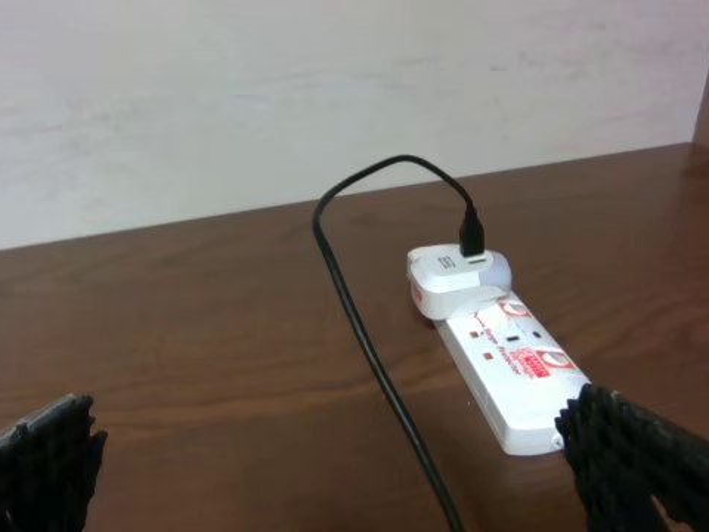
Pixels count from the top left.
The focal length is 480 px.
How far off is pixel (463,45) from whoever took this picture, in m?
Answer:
0.566 meters
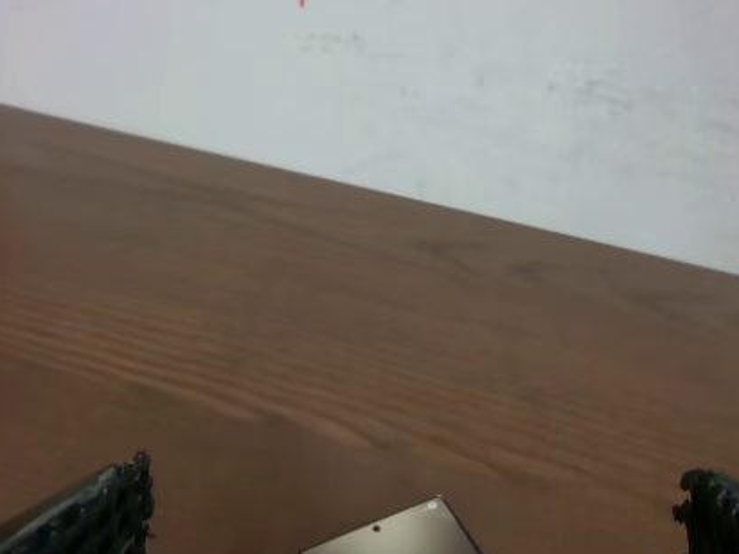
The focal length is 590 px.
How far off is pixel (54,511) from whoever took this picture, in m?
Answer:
0.079 meters
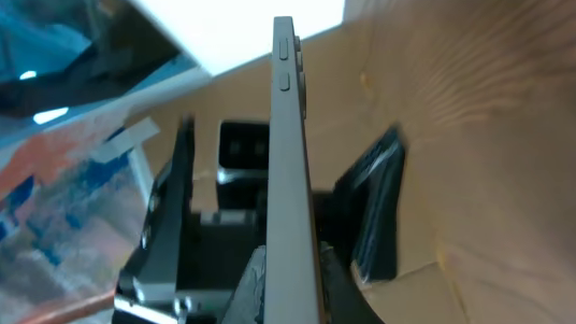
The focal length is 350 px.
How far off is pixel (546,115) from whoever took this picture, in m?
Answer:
0.286 meters
